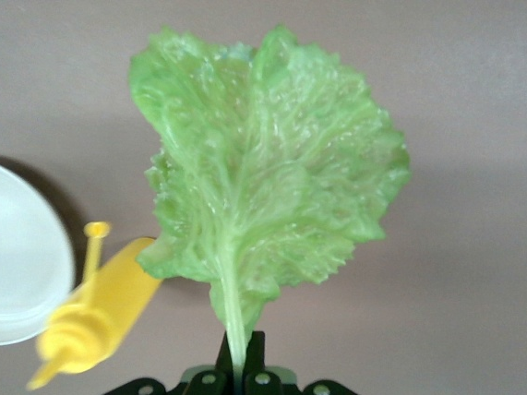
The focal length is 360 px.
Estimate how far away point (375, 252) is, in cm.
35.0
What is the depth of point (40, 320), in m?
0.347
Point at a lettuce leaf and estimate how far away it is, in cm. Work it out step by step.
Location: (281, 166)
Opposite edges: (143, 52), (339, 265)
Span in pixels = √((339 − 143)² + (265 − 52)²) = 289 px
True span ≈ 12.1 cm
Distance from the camera = focal length × true span / span in pixels = 360 × 12.1 / 289 = 15.1 cm
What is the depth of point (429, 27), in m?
0.293
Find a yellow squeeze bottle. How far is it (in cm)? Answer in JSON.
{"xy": [86, 331], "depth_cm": 21.9}
